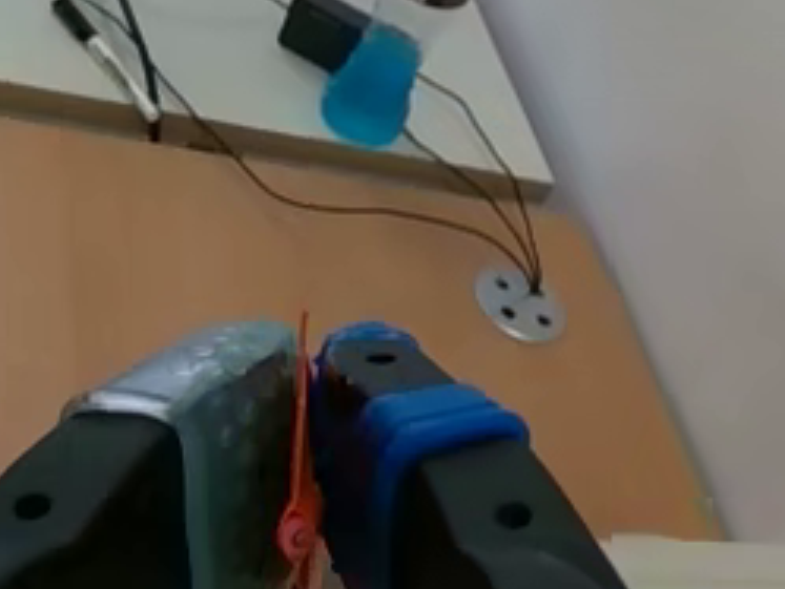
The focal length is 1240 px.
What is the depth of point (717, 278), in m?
0.884
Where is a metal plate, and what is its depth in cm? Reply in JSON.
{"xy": [524, 313], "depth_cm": 90.7}
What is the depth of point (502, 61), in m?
1.172
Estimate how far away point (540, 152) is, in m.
1.050
